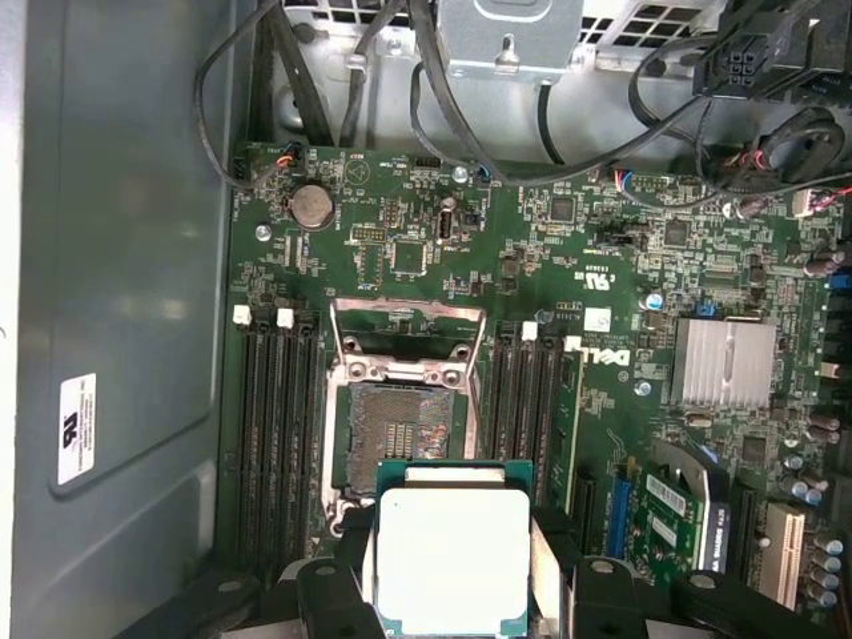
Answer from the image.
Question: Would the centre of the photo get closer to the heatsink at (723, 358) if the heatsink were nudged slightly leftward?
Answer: Yes

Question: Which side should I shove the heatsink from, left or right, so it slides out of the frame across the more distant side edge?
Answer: Right

